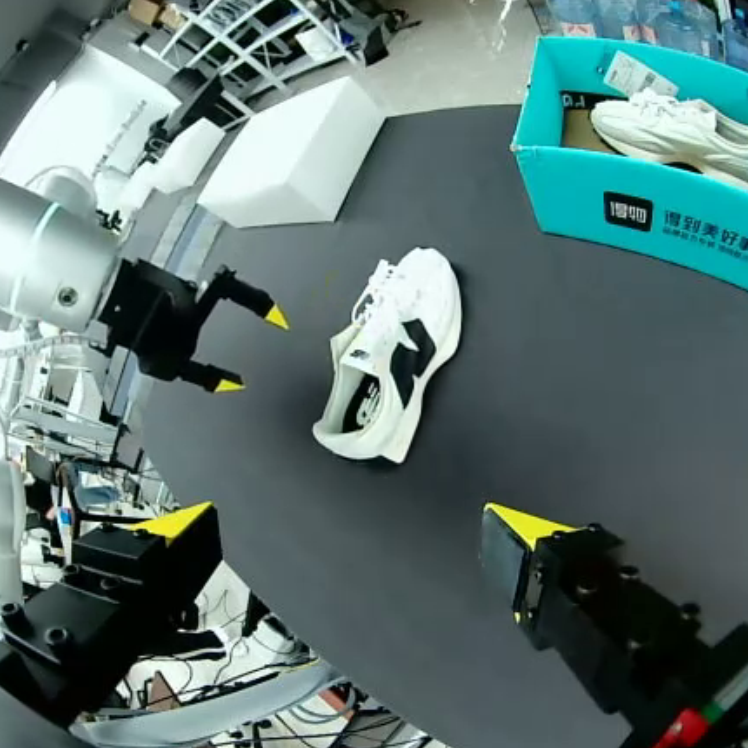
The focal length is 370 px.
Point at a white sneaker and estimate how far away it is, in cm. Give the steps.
Position in the image: (400, 336)
Edge pixels: (342, 332), (432, 374)
Apparent size = sqrt((432 - 342)^2 + (374 - 332)^2) = 99 px
True size: about 12.0 cm
Depth = focal length * true size / apparent size = 370 * 12.0 / 99 = 44.8 cm
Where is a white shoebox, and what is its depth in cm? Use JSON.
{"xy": [287, 171], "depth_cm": 55.2}
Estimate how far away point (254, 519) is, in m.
0.58
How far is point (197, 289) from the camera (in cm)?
33.1
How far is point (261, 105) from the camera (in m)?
3.37
